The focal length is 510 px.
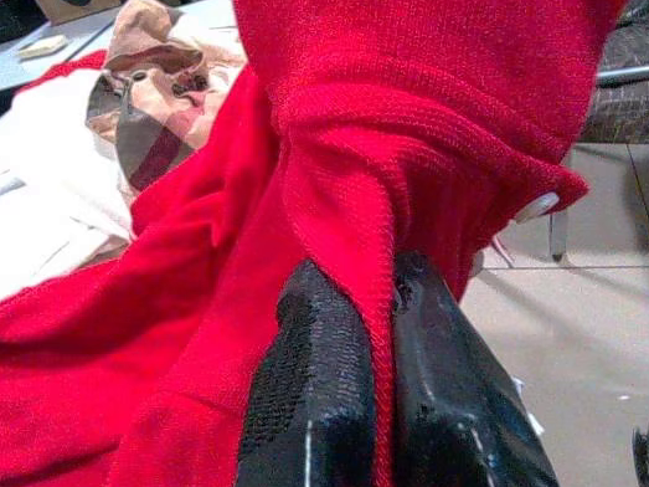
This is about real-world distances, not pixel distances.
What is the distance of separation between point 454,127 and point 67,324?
0.25m

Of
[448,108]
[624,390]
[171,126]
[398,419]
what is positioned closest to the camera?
[398,419]

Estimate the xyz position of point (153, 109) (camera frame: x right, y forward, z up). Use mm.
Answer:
(-121, 348, 94)

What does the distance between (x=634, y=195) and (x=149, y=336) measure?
4.007ft

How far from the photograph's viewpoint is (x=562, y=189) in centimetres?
10.5

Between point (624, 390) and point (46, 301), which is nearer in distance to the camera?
point (46, 301)

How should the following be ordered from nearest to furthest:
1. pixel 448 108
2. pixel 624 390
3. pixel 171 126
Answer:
pixel 448 108 < pixel 171 126 < pixel 624 390

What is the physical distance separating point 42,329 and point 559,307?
97.3 cm

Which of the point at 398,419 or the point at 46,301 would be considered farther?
the point at 46,301

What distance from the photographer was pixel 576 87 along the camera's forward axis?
100 mm

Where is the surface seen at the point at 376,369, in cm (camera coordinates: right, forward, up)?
(0.7, 6.4, -1.6)

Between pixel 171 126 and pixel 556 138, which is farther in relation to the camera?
pixel 171 126

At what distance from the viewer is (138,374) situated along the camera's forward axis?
260mm

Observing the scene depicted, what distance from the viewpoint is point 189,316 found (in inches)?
10.70

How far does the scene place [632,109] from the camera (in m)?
0.79

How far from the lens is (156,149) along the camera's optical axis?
347mm

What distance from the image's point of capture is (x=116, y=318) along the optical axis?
268 mm

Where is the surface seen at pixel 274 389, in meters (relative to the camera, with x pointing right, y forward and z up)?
(-0.006, 0.062, -0.018)

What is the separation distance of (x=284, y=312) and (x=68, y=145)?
381 mm

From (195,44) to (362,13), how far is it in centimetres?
38.1

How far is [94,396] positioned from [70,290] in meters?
0.07

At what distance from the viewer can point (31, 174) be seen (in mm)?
387

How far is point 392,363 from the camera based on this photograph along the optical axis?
0.213ft
